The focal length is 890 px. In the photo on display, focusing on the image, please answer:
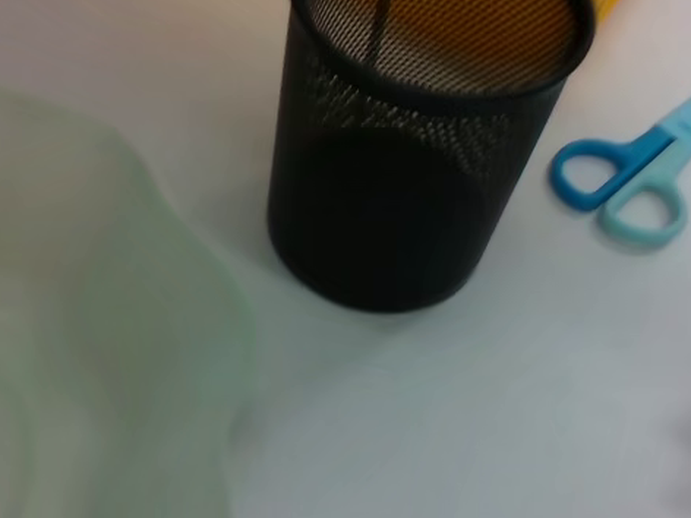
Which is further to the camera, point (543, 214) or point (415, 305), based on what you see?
point (543, 214)

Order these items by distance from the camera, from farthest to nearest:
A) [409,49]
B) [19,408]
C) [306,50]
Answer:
[409,49] > [19,408] > [306,50]

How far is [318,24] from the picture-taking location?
234mm

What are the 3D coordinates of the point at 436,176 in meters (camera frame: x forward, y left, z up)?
(0.254, -0.026, 0.023)

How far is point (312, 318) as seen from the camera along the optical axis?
0.303 meters

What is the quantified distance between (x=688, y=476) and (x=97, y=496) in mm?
184

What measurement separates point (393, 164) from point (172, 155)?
0.116 metres

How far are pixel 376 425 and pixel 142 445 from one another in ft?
0.255

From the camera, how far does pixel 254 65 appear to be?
369mm

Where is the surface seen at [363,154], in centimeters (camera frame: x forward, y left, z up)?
(25.0, -0.5, 2.9)

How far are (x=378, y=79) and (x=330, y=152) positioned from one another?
0.038 meters

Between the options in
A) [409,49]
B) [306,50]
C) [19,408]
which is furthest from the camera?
[409,49]

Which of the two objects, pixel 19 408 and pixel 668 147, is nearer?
pixel 19 408

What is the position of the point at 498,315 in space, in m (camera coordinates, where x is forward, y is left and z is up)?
(0.314, -0.053, -0.020)

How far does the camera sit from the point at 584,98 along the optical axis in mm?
384

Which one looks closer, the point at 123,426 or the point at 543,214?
the point at 123,426

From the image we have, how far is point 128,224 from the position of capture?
10.21 inches

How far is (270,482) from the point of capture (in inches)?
10.52

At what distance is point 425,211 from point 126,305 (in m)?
0.093

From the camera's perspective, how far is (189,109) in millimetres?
350

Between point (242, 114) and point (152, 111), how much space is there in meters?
0.035

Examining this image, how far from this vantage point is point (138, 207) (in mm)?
257

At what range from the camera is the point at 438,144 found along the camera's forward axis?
0.792 feet
